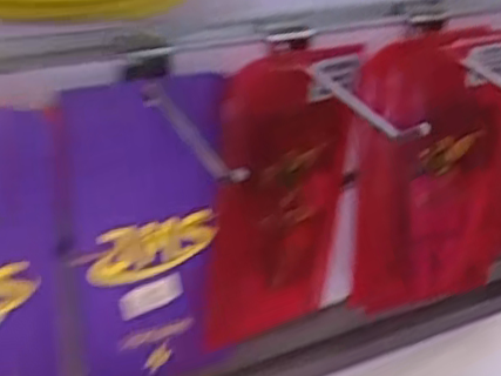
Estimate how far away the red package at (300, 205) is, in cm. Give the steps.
Edges: (294, 50), (269, 328)
Actual size: about 14.8 cm
Size in the image = sqrt((294 - 269)^2 + (328 - 50)^2) = 279 px
Focal length: about 760 px
Distance from the camera = focal length * actual size / size in the image = 760 * 14.8 / 279 = 40.3 cm
